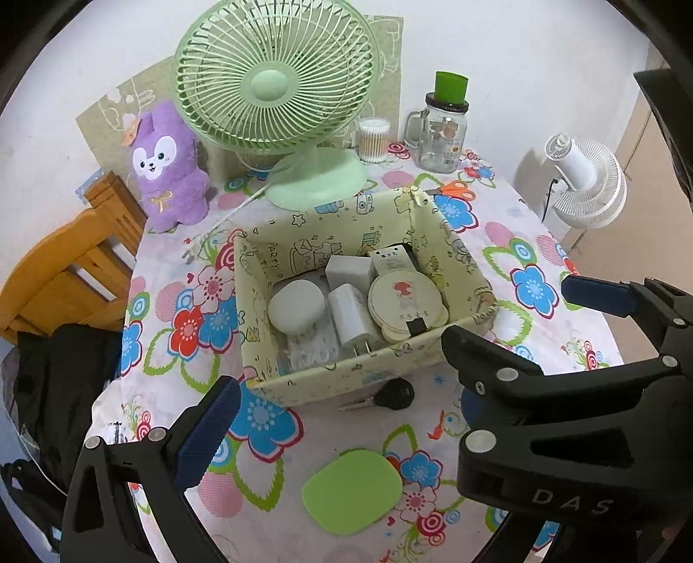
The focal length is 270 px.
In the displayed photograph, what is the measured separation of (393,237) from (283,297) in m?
0.14

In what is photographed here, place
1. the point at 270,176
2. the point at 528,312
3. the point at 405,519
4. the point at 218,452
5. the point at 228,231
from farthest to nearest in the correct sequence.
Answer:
the point at 270,176 → the point at 228,231 → the point at 528,312 → the point at 218,452 → the point at 405,519

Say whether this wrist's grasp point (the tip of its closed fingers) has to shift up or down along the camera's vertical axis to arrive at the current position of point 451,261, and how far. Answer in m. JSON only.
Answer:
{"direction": "up", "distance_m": 0.071}

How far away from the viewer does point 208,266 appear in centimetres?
33.7

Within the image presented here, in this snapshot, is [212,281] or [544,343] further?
[212,281]

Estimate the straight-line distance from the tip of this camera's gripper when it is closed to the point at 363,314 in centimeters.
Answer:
11.4

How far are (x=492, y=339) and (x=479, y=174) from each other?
33.6cm

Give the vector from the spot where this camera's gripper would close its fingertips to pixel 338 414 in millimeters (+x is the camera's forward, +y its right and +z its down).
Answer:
(111, -10, 74)

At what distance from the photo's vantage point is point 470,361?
8.5cm

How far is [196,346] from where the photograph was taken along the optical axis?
0.919 ft

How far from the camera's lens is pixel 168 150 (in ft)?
0.93

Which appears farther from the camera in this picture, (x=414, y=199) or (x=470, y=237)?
(x=470, y=237)

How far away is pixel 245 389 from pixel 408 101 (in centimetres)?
55.7

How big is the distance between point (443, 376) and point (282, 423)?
0.554 ft

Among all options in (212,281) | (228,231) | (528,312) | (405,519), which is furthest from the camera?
(228,231)

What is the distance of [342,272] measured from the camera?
0.871 feet

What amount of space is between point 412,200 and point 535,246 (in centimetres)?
23.8

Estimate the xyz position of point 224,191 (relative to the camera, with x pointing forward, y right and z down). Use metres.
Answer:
(0.421, -0.230, -0.204)

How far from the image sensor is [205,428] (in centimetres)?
7.6

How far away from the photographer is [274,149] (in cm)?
26.8

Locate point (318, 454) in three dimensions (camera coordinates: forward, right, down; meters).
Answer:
(0.222, -0.029, 0.145)

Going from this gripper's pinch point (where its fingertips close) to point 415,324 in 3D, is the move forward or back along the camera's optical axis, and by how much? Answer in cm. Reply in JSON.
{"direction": "forward", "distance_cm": 11.0}

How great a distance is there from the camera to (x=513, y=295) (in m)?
0.29

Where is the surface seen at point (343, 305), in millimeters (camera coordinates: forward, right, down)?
(244, -5, 3)

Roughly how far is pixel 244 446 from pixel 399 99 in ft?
1.97

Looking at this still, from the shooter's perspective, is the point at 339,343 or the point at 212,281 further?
the point at 212,281

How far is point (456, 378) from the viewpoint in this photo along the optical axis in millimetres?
251
